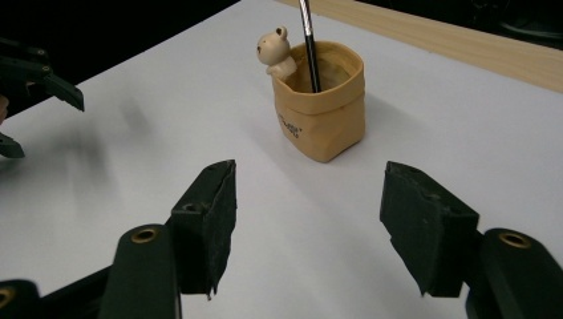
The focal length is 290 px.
> Can you tell how far the bear is from the camera in inches?
8.7
> How wide is the bear where the fingers would close on it in inches?
1.0
> how far the pen at pixel (306,16) from the bear at pixel (272,49)
(Unit: inches)
1.9
